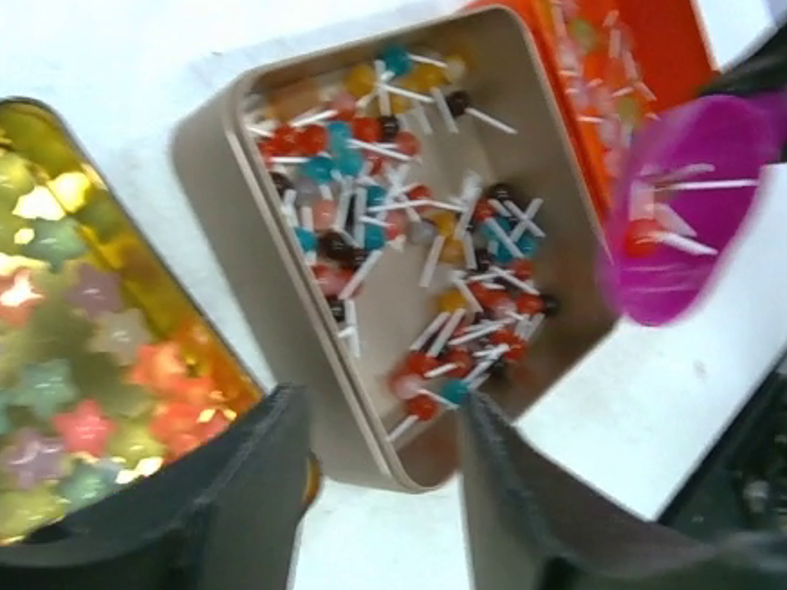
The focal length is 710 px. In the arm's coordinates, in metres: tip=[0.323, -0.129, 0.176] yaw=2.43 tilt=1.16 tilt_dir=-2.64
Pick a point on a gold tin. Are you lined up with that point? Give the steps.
Gold tin: at (222, 172)
Where the gripper would land if lowered straight down: (141, 412)
Error right in the picture ≈ 0.016 m
Error up in the picture ≈ 0.090 m
Picture right, in the arm's axes = (cos(yaw), sin(yaw)) = (cos(2.43), sin(2.43)) = (-0.757, 0.653)
Picture up, in the arm's axes = (-sin(yaw), cos(yaw)) = (-0.653, -0.757)
Move = error right × picture right + error up × picture up = 0.016 × (-0.757, 0.653) + 0.090 × (-0.653, -0.757) = (-0.071, -0.058) m
Target = tip + move = (0.323, -0.129) + (-0.071, -0.058) = (0.252, -0.187) m
Length of the move = √((-0.071)² + (-0.058)²) = 0.092 m
Lined up (within 0.02 m)? 0.092 ≥ 0.02, so no
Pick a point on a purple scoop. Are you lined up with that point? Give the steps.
Purple scoop: at (688, 181)
Where the gripper would land if lowered straight down: (141, 412)
Error right in the picture ≈ 0.174 m
Error up in the picture ≈ 0.097 m
Picture right, in the arm's axes = (cos(yaw), sin(yaw)) = (cos(2.43), sin(2.43)) = (-0.757, 0.653)
Picture up, in the arm's axes = (-sin(yaw), cos(yaw)) = (-0.653, -0.757)
Move = error right × picture right + error up × picture up = 0.174 × (-0.757, 0.653) + 0.097 × (-0.653, -0.757) = (-0.195, 0.040) m
Target = tip + move = (0.323, -0.129) + (-0.195, 0.040) = (0.128, -0.089) m
Length of the move = √((-0.195)² + 0.040²) = 0.199 m
Lined up (within 0.02 m)? 0.199 ≥ 0.02, so no
